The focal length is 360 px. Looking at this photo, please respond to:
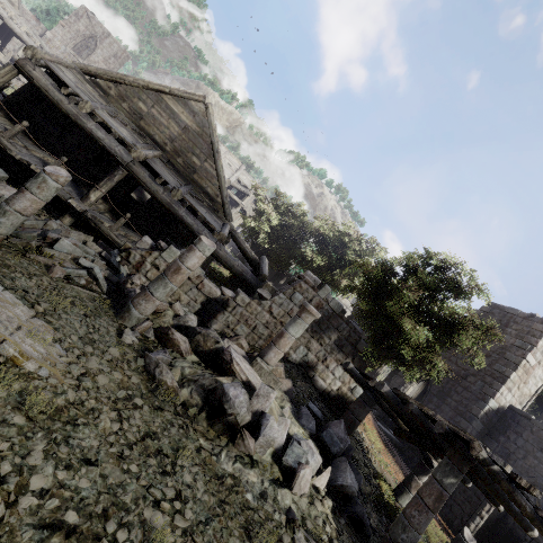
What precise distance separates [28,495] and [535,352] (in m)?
20.5

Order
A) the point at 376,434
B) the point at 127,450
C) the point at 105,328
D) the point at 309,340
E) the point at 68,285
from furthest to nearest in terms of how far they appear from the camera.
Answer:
the point at 376,434, the point at 309,340, the point at 68,285, the point at 105,328, the point at 127,450

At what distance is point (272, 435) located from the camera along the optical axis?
7551 mm

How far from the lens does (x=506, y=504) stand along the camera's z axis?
30.1ft

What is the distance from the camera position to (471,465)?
7.84 meters

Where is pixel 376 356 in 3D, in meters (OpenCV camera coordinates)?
(4.00, 3.14, 13.54)

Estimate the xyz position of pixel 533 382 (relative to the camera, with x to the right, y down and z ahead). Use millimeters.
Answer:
(13176, 5518, 17606)

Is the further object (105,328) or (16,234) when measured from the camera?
(16,234)

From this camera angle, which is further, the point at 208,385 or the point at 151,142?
the point at 151,142

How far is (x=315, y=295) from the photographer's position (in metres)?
13.0

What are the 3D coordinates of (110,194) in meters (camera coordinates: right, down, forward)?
(-6.29, -3.12, 14.59)

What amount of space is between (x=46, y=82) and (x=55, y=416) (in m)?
11.5

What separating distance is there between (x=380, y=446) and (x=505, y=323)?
34.3 feet

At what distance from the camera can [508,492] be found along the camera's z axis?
7.70m

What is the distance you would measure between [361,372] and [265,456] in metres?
4.78

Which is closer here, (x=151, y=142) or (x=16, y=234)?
(x=16, y=234)

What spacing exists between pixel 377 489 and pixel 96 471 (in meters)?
9.94

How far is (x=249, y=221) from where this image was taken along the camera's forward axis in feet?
85.1

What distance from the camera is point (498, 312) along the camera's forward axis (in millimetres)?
20162

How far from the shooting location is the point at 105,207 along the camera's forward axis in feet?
46.7

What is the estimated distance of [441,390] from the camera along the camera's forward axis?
64.4ft

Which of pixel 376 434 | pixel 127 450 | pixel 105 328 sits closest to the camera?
pixel 127 450

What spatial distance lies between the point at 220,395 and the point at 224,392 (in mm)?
135
